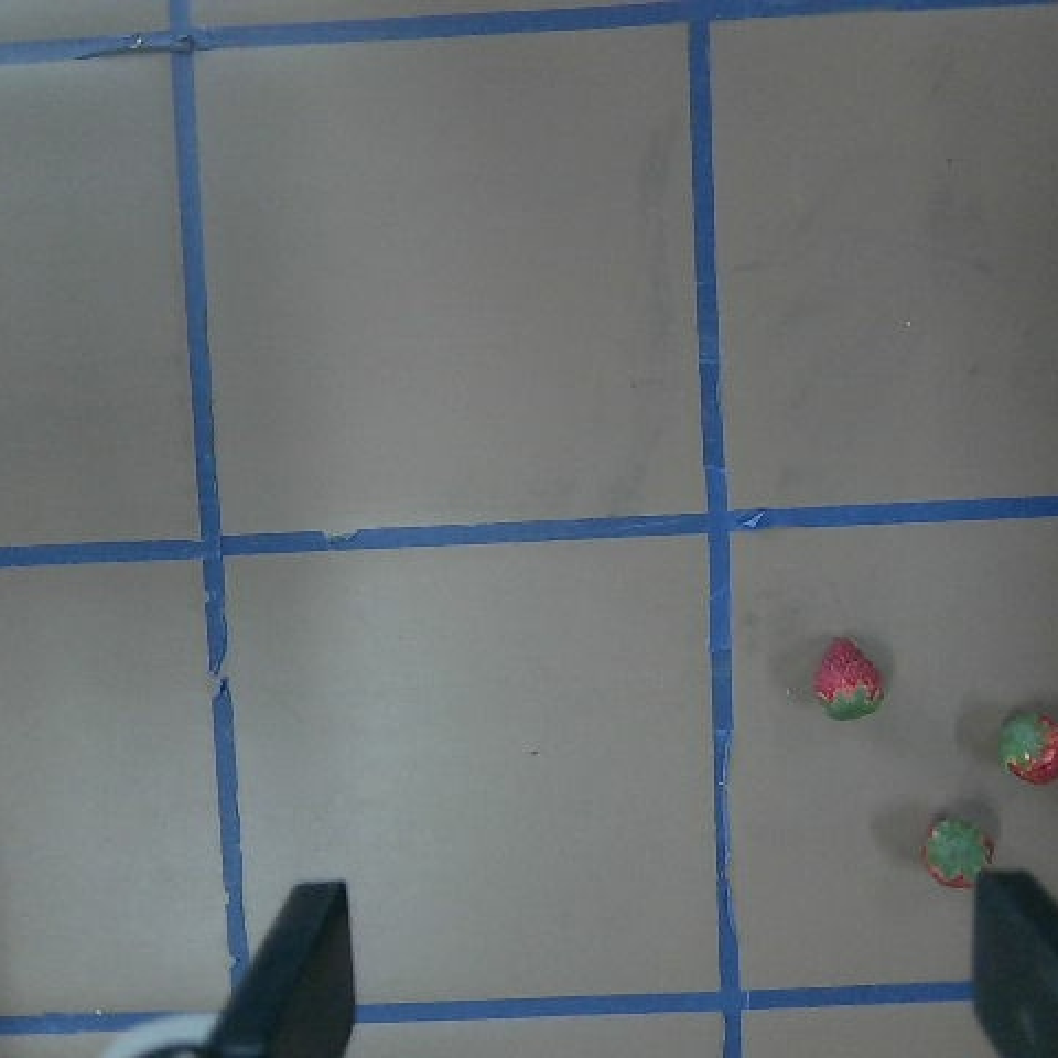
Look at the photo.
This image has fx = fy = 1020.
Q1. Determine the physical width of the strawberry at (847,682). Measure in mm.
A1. about 27 mm

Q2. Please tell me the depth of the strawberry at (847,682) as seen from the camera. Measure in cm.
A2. about 46.8 cm

